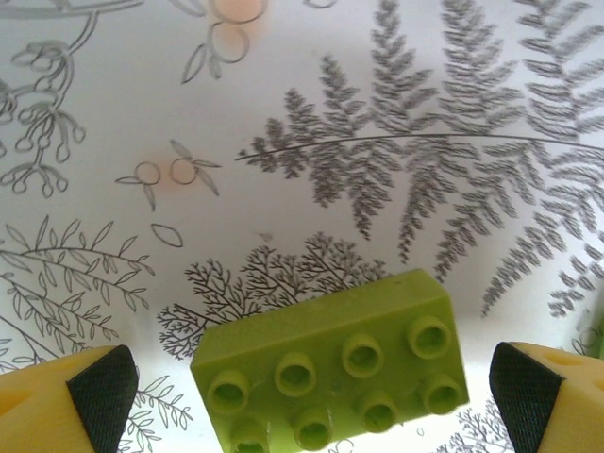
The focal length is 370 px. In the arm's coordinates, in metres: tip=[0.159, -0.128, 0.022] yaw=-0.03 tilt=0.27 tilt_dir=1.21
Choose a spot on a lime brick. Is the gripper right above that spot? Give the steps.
Lime brick: pixel (313, 373)
Where the gripper would land: (312, 361)
Offset right in the image: about 0.000 m
Offset up in the image: about 0.001 m
Image right, in the arm's axes = (cos(yaw), sin(yaw)) = (cos(-0.03), sin(-0.03)) = (1.000, -0.030)
Image up, in the arm's axes = (-sin(yaw), cos(yaw)) = (0.030, 1.000)
Move = offset right * image right + offset up * image up = 0.000 * (1.000, -0.030) + 0.001 * (0.030, 1.000) = (0.000, 0.001) m
Target = tip + move = (0.159, -0.128) + (0.000, 0.001) = (0.159, -0.127) m
Distance to move = sqrt(0.000^2 + 0.001^2) = 0.001 m
Lined up (within 0.02 m)? 0.001 < 0.02, so yes
